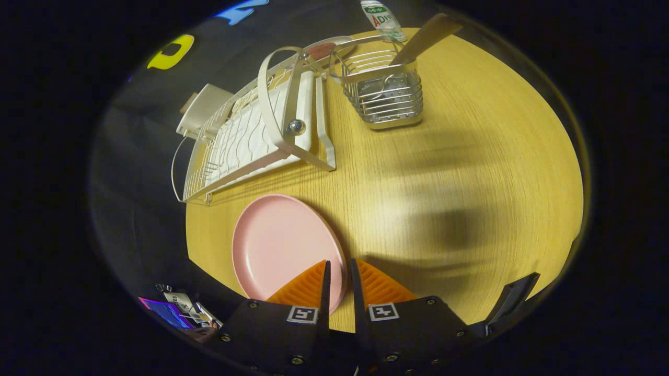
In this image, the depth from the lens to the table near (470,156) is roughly 0.136 m.
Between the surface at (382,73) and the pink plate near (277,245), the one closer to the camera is the surface at (382,73).
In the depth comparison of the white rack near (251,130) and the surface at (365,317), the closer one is the surface at (365,317).
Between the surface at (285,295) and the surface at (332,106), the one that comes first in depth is the surface at (285,295).
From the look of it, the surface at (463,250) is 0.124 m from the camera.
